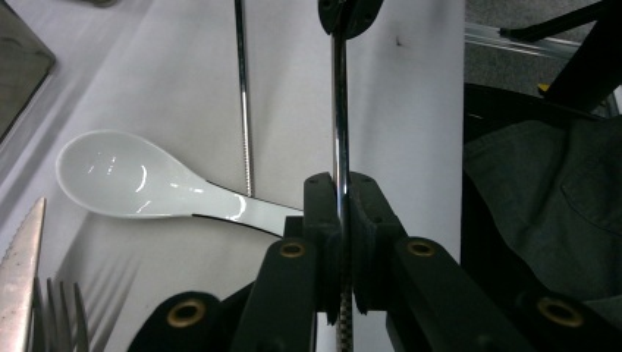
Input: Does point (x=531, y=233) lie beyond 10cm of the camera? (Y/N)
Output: Y
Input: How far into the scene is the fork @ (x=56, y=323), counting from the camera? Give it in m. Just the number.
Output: 0.141
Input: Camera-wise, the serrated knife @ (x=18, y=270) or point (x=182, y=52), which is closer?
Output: serrated knife @ (x=18, y=270)
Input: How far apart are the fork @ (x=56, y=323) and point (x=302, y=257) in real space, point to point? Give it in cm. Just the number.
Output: 14.1
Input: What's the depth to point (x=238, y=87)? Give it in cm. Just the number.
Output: 19.5
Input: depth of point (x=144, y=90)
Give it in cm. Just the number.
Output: 19.1
